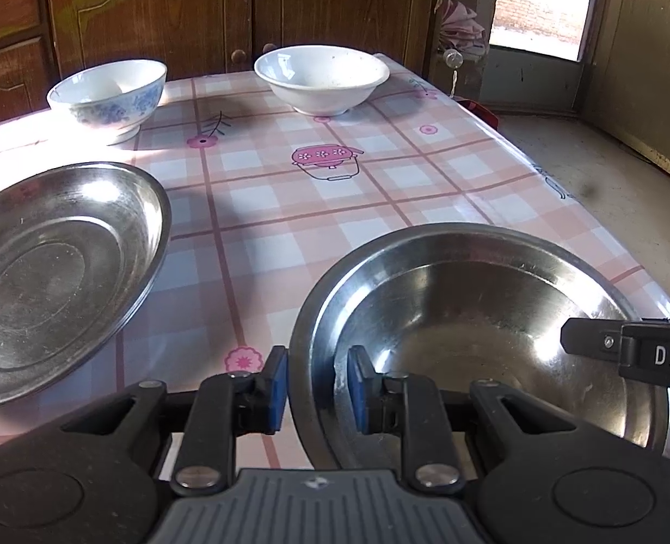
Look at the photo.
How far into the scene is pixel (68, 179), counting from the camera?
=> 27 centimetres.
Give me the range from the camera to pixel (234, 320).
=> 22 centimetres.
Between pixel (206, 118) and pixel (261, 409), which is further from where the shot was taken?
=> Pixel (206, 118).
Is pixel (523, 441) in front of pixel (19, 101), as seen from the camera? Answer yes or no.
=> Yes.
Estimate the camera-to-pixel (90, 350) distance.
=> 16 centimetres.
